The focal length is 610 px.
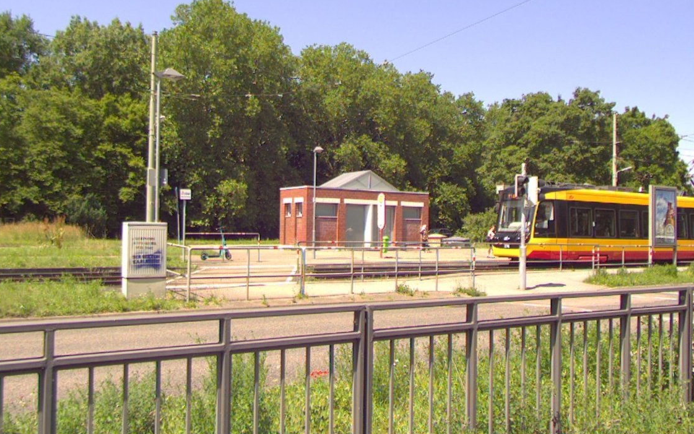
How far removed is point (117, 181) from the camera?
50.2 meters

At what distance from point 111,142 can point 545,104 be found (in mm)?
45194

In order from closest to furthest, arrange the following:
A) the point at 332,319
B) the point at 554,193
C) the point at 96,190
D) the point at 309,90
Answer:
the point at 332,319
the point at 554,193
the point at 96,190
the point at 309,90

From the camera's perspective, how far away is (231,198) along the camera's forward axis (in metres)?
51.8

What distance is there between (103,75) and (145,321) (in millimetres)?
52203

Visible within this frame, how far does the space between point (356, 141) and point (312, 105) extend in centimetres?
824

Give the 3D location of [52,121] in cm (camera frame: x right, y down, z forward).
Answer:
(-2274, -708, 4543)

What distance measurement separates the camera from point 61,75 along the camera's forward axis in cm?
5590

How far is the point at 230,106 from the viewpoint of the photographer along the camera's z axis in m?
55.5

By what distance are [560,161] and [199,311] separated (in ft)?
182

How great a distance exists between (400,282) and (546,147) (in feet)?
170

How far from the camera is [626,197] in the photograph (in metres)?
29.6

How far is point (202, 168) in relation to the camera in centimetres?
5254

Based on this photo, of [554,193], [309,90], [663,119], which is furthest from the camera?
[663,119]

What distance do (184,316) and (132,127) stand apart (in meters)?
42.8

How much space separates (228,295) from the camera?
39.3ft

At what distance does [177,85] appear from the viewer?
1969 inches

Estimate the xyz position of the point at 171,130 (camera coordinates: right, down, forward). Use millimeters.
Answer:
(-15092, -7142, 51371)

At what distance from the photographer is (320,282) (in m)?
14.5

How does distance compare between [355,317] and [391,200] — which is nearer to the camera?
[355,317]

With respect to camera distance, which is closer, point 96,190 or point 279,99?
point 96,190

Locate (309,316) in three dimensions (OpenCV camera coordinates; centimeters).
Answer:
(-66, 165, 1052)

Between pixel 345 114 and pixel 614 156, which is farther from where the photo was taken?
pixel 345 114
